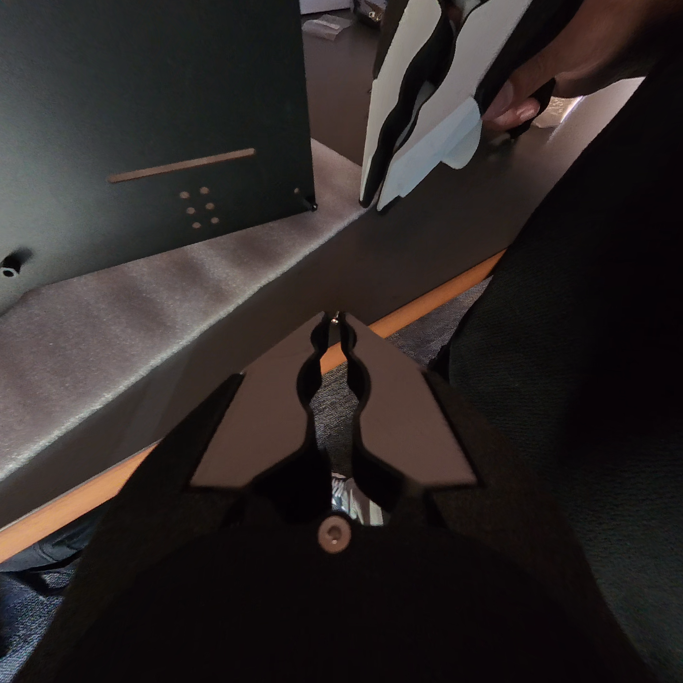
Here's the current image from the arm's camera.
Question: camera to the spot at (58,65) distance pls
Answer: ~10 centimeters

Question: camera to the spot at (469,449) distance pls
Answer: ~7 centimeters

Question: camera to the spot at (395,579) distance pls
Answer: ~5 centimeters

